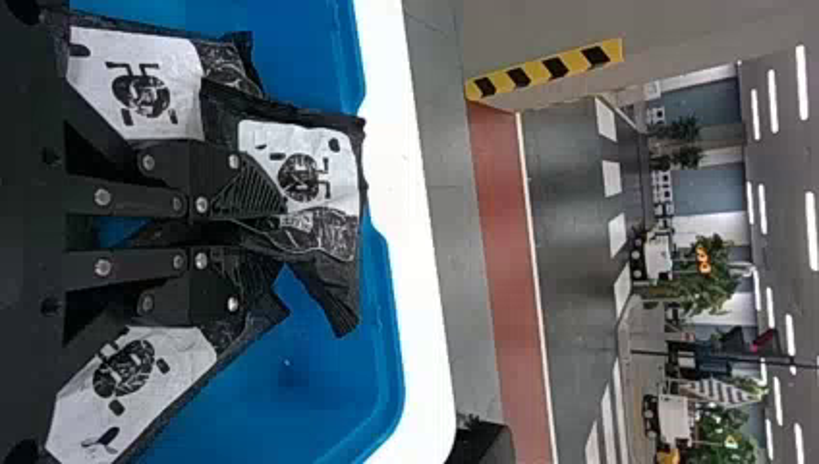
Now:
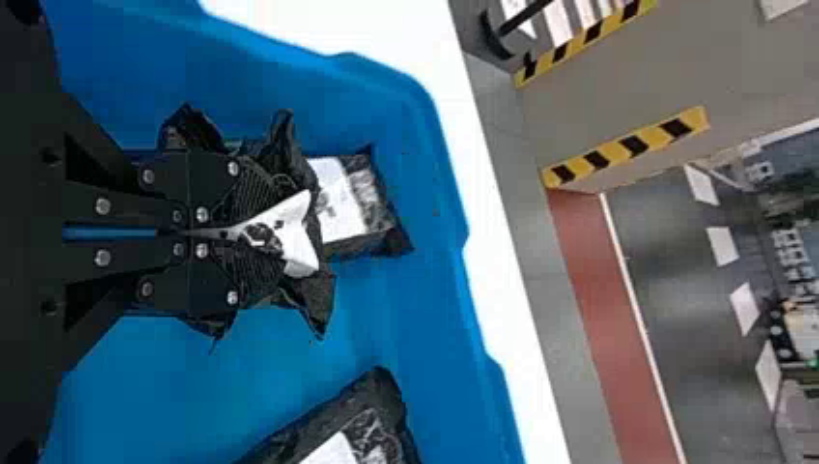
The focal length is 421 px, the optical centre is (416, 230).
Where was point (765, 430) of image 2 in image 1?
[610, 332]
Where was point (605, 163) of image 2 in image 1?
[526, 82]
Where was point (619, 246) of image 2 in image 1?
[525, 167]
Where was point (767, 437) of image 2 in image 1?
[610, 337]
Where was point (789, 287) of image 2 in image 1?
[653, 220]
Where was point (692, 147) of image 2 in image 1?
[604, 79]
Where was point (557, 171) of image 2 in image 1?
[479, 83]
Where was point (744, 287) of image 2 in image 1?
[620, 216]
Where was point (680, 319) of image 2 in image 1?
[565, 239]
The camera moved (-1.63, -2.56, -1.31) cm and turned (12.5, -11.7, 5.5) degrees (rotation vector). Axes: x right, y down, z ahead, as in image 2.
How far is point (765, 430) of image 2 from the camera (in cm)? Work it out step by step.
In image 1: (610, 332)
Lens distortion: small
Corrected for the turn = (610, 332) rotated by (-12.5, 11.7, -5.5) degrees = (767, 430)
Parallax in x = 767 - 765 = 2 px, too small to triangulate
Estimated depth ≈ 464.9 cm
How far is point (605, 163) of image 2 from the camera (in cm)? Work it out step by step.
In image 1: (526, 82)
Lens distortion: small
Corrected for the turn = (526, 82) rotated by (-12.5, 11.7, -5.5) degrees = (604, 159)
Parallax in y = 159 - 163 = -4 px, too small to triangulate
Estimated depth ≈ 214.2 cm
